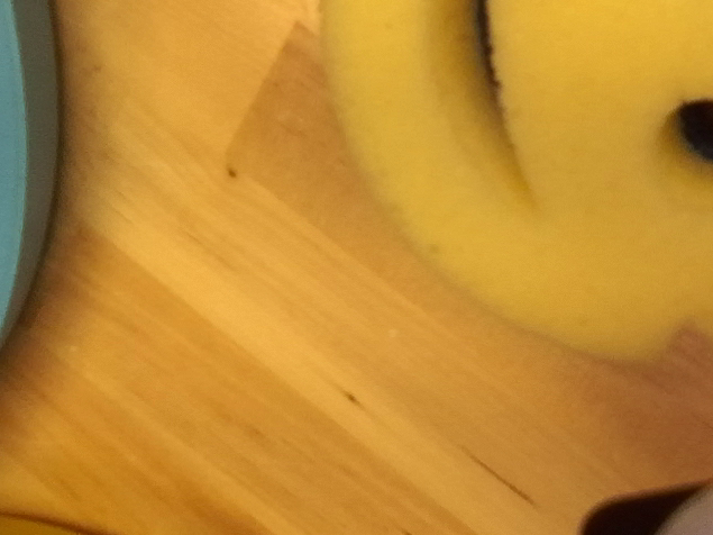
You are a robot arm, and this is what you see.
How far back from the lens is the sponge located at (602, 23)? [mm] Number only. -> 168
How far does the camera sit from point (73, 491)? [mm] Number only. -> 304
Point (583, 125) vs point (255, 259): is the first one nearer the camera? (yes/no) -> Yes
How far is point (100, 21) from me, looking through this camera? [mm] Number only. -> 255
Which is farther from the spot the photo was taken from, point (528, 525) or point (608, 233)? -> point (528, 525)
